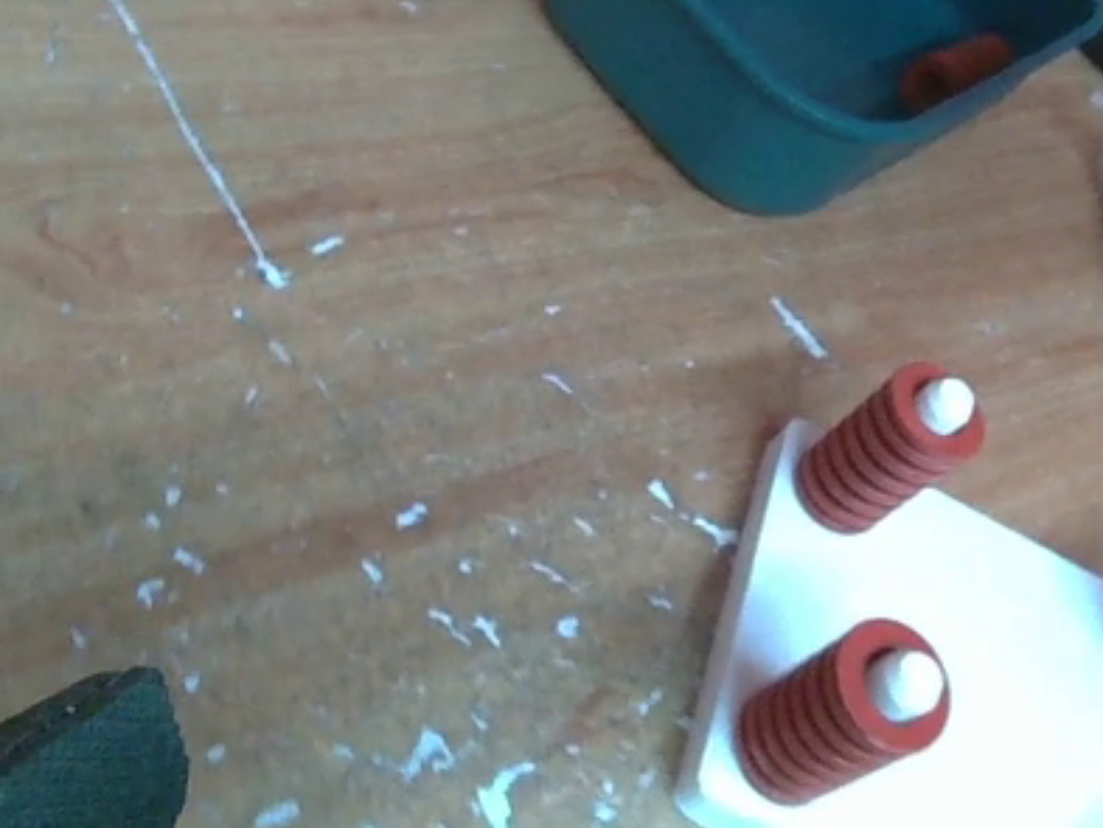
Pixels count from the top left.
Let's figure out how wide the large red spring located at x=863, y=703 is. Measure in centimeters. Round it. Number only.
3
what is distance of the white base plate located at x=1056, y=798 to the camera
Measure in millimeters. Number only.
304
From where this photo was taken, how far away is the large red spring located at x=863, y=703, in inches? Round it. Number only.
9
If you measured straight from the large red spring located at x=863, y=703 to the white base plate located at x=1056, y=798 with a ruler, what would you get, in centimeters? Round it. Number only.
11
